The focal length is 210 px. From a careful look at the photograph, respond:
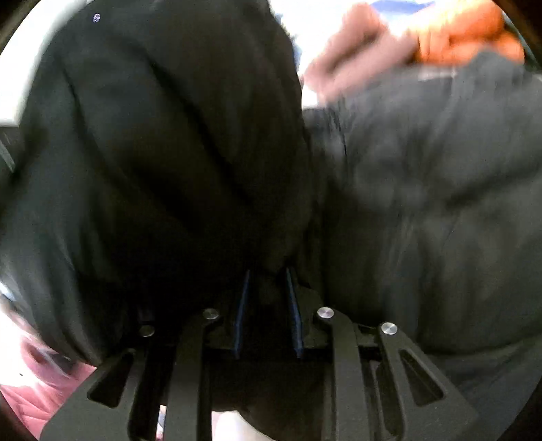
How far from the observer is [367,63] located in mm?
231

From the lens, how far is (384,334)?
6.3 centimetres

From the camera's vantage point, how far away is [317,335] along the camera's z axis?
2.66 inches

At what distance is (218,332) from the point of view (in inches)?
2.66

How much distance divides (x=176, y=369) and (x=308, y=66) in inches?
15.32

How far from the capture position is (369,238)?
11.7 centimetres

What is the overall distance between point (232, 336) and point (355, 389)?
45 millimetres

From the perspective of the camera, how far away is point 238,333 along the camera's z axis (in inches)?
2.65

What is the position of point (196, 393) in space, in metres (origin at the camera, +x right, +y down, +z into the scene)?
(-0.019, 0.045, 0.039)

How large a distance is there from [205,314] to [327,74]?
371 mm

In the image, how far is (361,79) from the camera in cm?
24.9

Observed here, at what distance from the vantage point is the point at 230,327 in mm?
70

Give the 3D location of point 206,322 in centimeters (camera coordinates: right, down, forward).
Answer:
(-2.3, 3.7, 6.8)
